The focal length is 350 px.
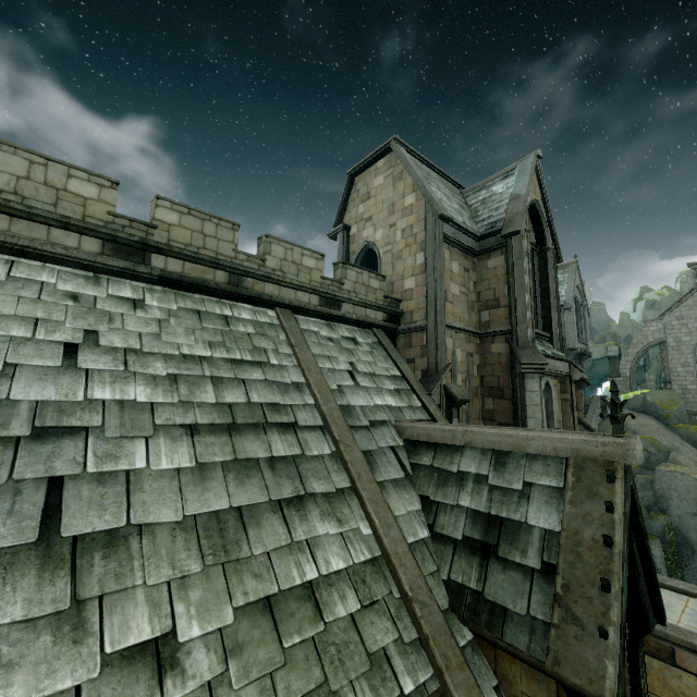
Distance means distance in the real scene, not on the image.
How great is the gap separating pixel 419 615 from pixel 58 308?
8.47 m

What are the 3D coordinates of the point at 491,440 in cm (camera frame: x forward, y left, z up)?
(730, -300, -193)

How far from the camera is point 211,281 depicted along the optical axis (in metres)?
9.39

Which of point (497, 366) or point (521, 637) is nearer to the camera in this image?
point (521, 637)

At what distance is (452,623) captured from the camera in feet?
19.8

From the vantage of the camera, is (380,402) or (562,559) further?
(380,402)

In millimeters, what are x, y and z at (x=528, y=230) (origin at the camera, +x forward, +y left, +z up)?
(14102, -7293, 4781)

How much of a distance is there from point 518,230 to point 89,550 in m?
15.0

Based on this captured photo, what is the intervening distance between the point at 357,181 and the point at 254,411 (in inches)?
566

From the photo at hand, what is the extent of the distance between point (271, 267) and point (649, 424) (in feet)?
119

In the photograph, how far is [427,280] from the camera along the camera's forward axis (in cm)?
1307

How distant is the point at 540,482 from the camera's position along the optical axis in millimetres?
6344

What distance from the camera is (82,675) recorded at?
11.5 ft

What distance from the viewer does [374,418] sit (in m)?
9.23

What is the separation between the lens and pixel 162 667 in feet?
12.6

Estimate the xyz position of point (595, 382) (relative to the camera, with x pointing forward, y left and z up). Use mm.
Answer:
(59250, -41938, -5832)

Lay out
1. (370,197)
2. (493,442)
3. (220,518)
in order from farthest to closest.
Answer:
(370,197) → (493,442) → (220,518)

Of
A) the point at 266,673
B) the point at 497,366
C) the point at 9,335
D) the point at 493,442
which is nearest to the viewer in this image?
the point at 266,673

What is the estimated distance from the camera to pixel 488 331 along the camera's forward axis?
46.3 ft

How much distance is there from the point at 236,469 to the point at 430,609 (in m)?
4.03

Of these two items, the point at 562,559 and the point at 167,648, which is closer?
the point at 167,648

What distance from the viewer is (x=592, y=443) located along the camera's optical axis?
595 centimetres

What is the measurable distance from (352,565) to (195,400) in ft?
13.5
